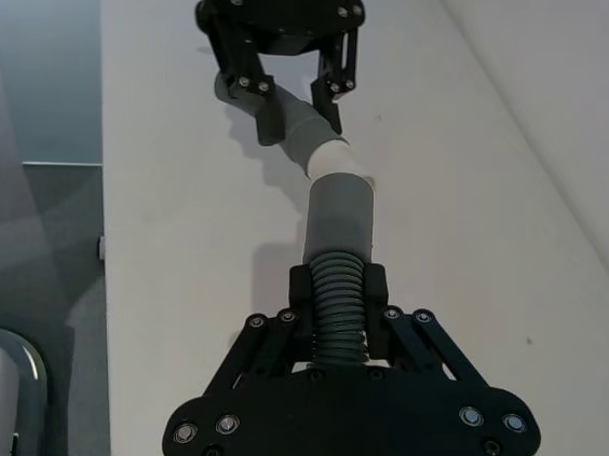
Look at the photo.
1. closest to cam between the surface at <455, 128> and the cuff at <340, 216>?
the cuff at <340, 216>
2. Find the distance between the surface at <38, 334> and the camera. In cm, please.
134 cm
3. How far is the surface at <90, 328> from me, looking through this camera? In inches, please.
54 in
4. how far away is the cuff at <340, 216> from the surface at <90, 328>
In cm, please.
142 cm
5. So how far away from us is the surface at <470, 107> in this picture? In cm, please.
51 cm
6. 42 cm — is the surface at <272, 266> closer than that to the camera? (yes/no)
yes
